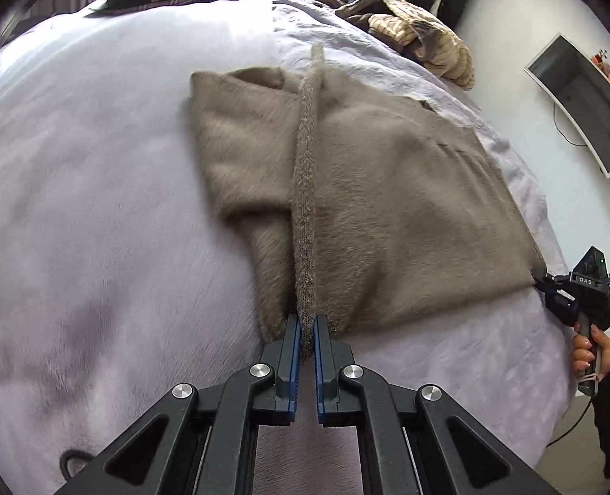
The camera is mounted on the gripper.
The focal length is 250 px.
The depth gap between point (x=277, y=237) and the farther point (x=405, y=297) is 23 mm.
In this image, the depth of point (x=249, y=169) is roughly 145 mm.
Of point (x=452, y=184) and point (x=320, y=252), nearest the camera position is point (x=320, y=252).
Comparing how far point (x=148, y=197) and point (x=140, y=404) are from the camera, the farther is point (x=148, y=197).
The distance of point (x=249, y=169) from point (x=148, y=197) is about 64 mm.
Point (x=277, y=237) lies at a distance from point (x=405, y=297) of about 90 mm.
